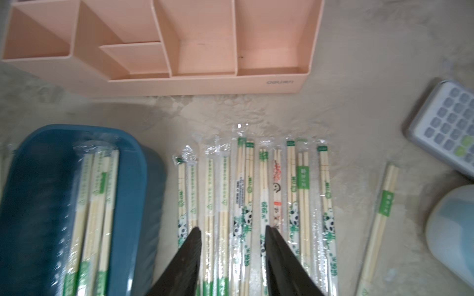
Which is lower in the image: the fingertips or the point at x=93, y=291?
The point at x=93, y=291.

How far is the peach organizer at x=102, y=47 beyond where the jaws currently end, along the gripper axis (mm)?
About 157 mm.

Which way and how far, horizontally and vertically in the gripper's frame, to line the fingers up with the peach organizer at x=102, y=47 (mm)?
Left 154 mm, then up 98 mm.

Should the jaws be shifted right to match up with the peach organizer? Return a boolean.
False

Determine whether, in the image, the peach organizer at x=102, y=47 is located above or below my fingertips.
Above.

